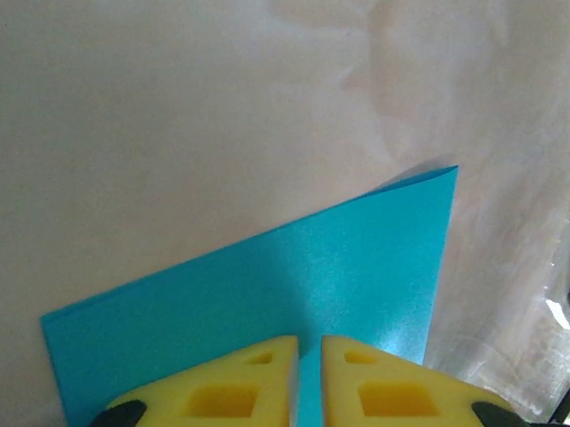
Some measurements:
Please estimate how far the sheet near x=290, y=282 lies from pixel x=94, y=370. Approximately 3.7 centimetres.
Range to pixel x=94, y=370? That's 6.4 centimetres.
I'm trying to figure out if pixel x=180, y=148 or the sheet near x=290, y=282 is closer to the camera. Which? Pixel x=180, y=148 is nearer.
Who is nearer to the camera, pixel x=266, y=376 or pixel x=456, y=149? Pixel x=266, y=376.
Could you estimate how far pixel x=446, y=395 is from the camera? It's roughly 6.6 centimetres from the lens.
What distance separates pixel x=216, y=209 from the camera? That's 6.9 centimetres.
